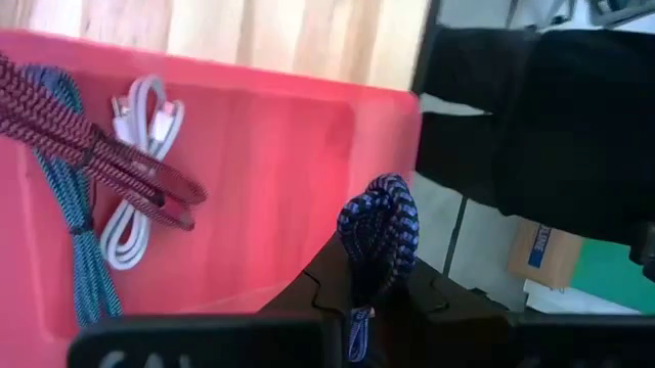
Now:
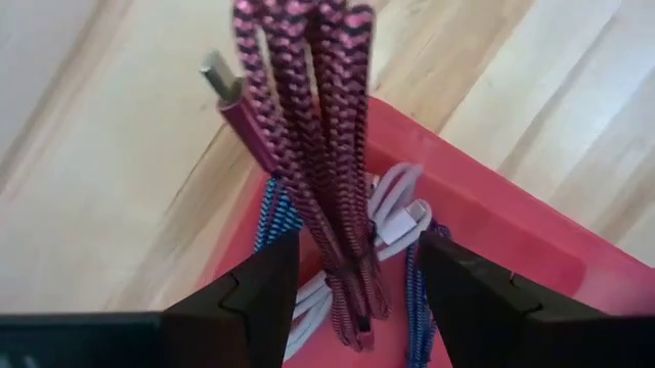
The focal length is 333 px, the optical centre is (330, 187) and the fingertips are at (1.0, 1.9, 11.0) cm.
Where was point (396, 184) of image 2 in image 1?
[138, 97]
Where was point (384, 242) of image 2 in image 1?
[156, 141]
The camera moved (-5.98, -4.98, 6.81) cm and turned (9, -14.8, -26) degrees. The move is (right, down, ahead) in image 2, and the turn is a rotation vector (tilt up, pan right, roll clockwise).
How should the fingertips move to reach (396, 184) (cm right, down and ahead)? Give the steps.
Match in image 1: (138, 97)
Lens distortion: small
With the camera's turn undone = (138, 97) rotated by (-9, 14.8, 26) degrees = (281, 108)
Disparity in x = 281 − 396 = -115 px
Pixels from centre = 281 − 330 = -49 px
Depth = (focal length × move right − pixels from centre × move ahead) / disparity = (333 × (-5.98) − (-49) × 6.81) / (-115) = (-1991.34 − (-333.69)) / (-115) = -1657.65 / (-115) = 14.4 cm
Right of the camera = (x − centre x) × depth / focal length = (396 − 330) × 14.4 / 333 = 2.9 cm
Down from the camera = (y − centre y) × depth / focal length = (184 − 187) × 14.4 / 333 = -0.1 cm
Offset = (right, down, depth) − fingertips = (2.9, -0.1, 14.4) − (1.0, 1.9, 11.0) = (1.9, -2.0, 3.4) cm
Between the fingers? no
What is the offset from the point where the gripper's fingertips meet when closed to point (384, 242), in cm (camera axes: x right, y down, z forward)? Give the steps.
Match in image 1: (156, 141)
Lens distortion: small
With the camera's turn undone = (156, 141) rotated by (-9, 14.8, 26) degrees = (276, 148)
Disparity in x = 276 − 384 = -108 px
Pixels from centre = 276 − 330 = -54 px
Depth = (focal length × move right − pixels from centre × move ahead) / disparity = (333 × (-5.98) − (-54) × 6.81) / (-108) = (-1991.34 − (-367.74)) / (-108) = -1623.6 / (-108) = 15.0 cm
Right of the camera = (x − centre x) × depth / focal length = (384 − 330) × 15.0 / 333 = 2.4 cm
Down from the camera = (y − centre y) × depth / focal length = (242 − 187) × 15.0 / 333 = 2.5 cm
Offset = (right, down, depth) − fingertips = (2.4, 2.5, 15.0) − (1.0, 1.9, 11.0) = (1.4, 0.6, 4.0) cm
Between the fingers? no
